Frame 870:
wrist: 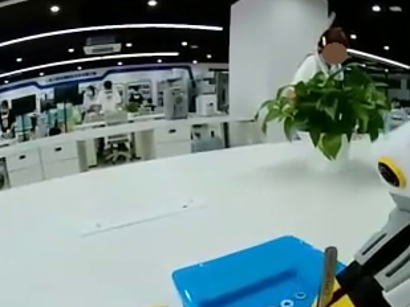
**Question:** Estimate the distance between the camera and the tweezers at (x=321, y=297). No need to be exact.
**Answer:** 7 inches

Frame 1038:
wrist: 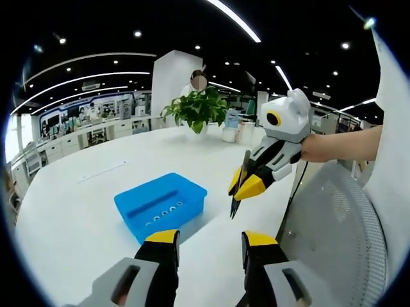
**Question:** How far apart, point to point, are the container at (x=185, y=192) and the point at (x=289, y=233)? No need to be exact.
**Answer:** 10 inches

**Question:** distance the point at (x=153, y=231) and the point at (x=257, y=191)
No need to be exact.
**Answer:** 7 inches

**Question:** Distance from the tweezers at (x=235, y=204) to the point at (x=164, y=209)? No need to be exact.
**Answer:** 6 inches

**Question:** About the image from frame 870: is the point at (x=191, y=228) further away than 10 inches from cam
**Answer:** yes

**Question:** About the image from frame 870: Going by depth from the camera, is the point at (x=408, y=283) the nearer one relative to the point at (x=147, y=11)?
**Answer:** yes

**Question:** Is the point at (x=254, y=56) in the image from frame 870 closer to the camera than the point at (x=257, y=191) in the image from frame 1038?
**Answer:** no

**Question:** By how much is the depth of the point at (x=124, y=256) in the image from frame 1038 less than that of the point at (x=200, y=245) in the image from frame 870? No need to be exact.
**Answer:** 11 inches

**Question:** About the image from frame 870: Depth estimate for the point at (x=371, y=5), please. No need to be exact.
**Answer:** 128 inches

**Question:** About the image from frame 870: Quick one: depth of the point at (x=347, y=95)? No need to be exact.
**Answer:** 26 inches

